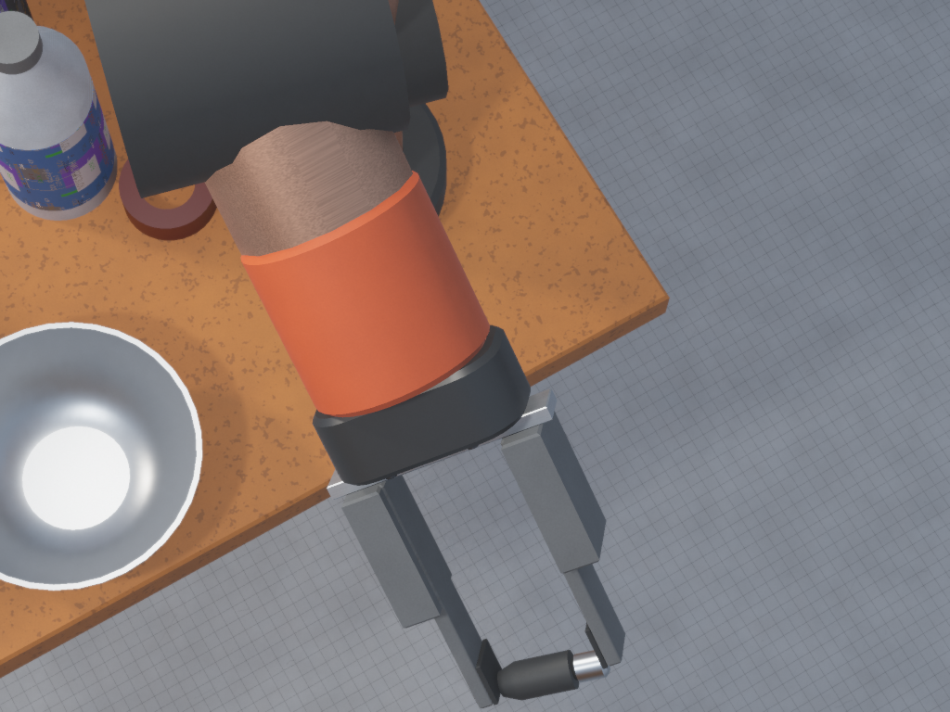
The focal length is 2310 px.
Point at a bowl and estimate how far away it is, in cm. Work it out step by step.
Location: (89, 454)
Opposite edges: (101, 326), (101, 582)
Size in pixels = 582 - 326 = 256 px
Physical size ≈ 14.1 cm
Depth = focal length * physical size / size in pixels = 2310 * 14.1 / 256 = 127.2 cm
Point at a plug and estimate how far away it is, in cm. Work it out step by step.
Location: (549, 674)
Opposite edges: (498, 685), (600, 663)
Size in pixels = sqrt((600 - 498)^2 + (685 - 663)^2) = 104 px
Physical size ≈ 4.2 cm
Depth = focal length * physical size / size in pixels = 2310 * 4.2 / 104 = 93.3 cm
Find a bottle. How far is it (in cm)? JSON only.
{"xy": [50, 123], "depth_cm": 122.5}
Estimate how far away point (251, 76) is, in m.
0.789
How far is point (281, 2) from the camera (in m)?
0.786
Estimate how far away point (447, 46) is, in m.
1.379
